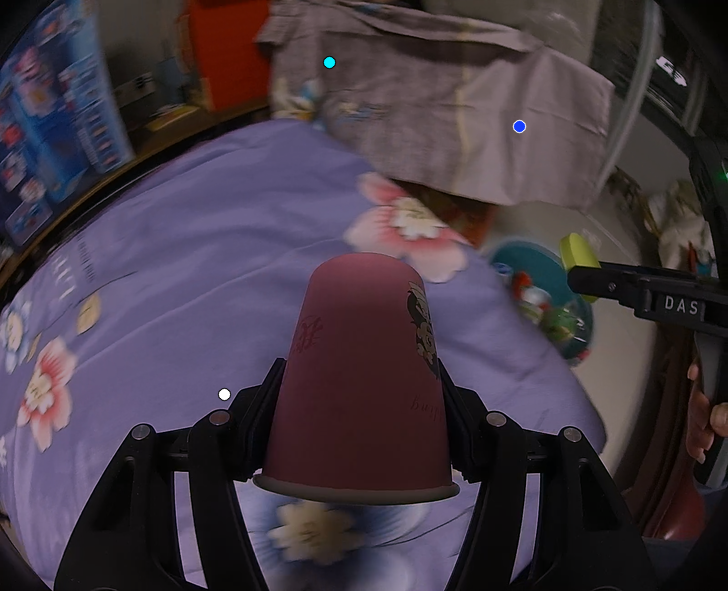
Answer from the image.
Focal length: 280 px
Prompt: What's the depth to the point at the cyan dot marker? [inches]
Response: The point at the cyan dot marker is at a depth of 20.0 in.

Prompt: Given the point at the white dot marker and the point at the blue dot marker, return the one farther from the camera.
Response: Of the two, the point at the white dot marker and the point at the blue dot marker, the farther is the point at the blue dot marker.

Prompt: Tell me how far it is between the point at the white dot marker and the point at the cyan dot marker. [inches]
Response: Taking depth into account, the point at the white dot marker and the point at the cyan dot marker are 28.2 in apart.

